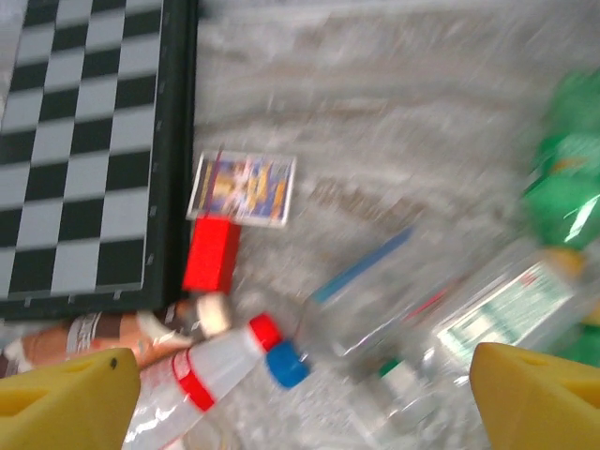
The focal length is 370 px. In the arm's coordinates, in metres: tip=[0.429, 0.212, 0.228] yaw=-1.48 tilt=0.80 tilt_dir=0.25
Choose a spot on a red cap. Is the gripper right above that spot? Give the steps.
Red cap: at (263, 327)
Spot straight below the gripper: (344, 360)
Error right in the image ~ -0.058 m
Error up in the image ~ 0.022 m
Image right, in the arm's axes = (cos(yaw), sin(yaw)) = (cos(-1.48), sin(-1.48)) = (0.091, -0.996)
Image up, in the arm's axes = (-sin(yaw), cos(yaw)) = (0.996, 0.091)
Move = error right * image right + error up * image up = -0.058 * (0.091, -0.996) + 0.022 * (0.996, 0.091) = (0.017, 0.060) m
Target = tip + move = (0.429, 0.212) + (0.017, 0.060) = (0.446, 0.272) m
Length of the move = sqrt(0.017**2 + 0.060**2) = 0.062 m
Lined up (within 0.02 m)? 0.062 >= 0.02, so no
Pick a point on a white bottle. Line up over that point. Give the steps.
White bottle: at (182, 386)
Spot straight below the gripper: (344, 360)
Error right in the image ~ -0.111 m
Error up in the image ~ -0.016 m
Image right, in the arm's axes = (cos(yaw), sin(yaw)) = (cos(-1.48), sin(-1.48)) = (0.091, -0.996)
Image up, in the arm's axes = (-sin(yaw), cos(yaw)) = (0.996, 0.091)
Move = error right * image right + error up * image up = -0.111 * (0.091, -0.996) + (-0.016) * (0.996, 0.091) = (-0.026, 0.109) m
Target = tip + move = (0.429, 0.212) + (-0.026, 0.109) = (0.403, 0.321) m
Length of the move = sqrt((-0.026)**2 + 0.109**2) = 0.112 m
Lined up already (within 0.02 m)? 0.112 >= 0.02, so no
